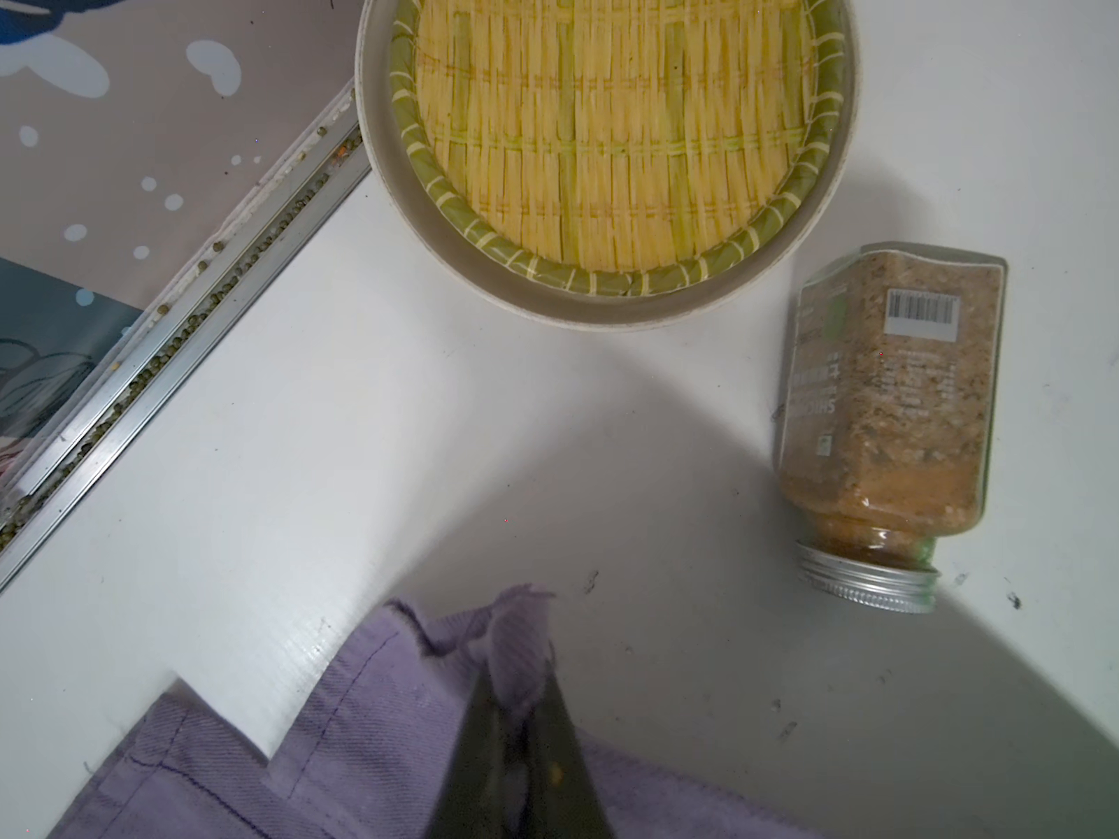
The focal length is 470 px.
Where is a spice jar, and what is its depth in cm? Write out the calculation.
Location: (889, 435)
Endpoints: (867, 605), (901, 243)
Size in the image = √((901 − 867)² + (605 − 243)²) = 364 px
True size ≈ 11.4 cm
Distance = focal length × true size / size in the image = 470 × 11.4 / 364 = 14.7 cm
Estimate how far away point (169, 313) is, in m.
0.26
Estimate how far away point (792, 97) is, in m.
0.19
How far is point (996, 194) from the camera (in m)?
0.21
